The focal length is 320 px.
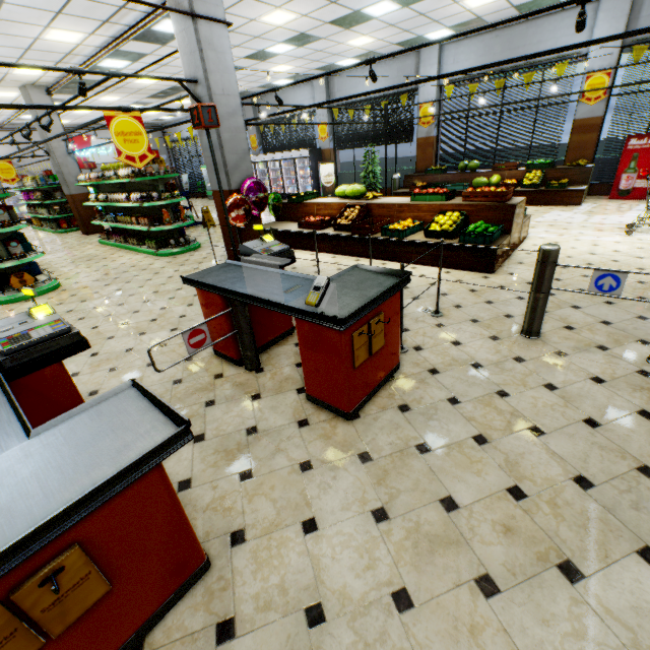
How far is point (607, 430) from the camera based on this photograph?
7.96ft

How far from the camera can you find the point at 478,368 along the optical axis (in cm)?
322

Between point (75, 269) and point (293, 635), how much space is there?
9.67 meters

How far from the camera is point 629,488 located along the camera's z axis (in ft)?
6.66

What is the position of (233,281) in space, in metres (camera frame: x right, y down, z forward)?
(-0.92, -0.43, 3.25)

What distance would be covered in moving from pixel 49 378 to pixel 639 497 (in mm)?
3906

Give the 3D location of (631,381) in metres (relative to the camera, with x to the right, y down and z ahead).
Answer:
(2.69, 0.50, 2.86)

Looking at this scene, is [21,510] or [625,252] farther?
[625,252]

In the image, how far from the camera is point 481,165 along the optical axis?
1205 centimetres

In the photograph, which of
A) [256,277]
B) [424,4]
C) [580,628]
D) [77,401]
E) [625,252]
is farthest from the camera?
[424,4]

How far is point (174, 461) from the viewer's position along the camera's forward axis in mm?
2551

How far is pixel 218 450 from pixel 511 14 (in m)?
13.4

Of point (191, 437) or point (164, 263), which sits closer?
point (191, 437)

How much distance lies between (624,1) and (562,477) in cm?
1293

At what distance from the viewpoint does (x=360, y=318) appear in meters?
2.43

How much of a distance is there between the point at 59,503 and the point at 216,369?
7.94 feet

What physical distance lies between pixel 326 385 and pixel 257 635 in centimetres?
155

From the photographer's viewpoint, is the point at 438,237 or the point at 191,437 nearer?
the point at 191,437

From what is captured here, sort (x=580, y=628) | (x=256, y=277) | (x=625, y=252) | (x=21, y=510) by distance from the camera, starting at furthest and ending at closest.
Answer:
(x=625, y=252)
(x=256, y=277)
(x=580, y=628)
(x=21, y=510)

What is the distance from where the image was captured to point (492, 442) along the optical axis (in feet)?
7.97

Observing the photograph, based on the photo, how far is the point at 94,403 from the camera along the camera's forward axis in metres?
1.69

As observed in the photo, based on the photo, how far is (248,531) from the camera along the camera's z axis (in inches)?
79.2

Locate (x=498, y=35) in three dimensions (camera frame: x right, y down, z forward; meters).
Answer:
(5.54, -9.28, 10.40)
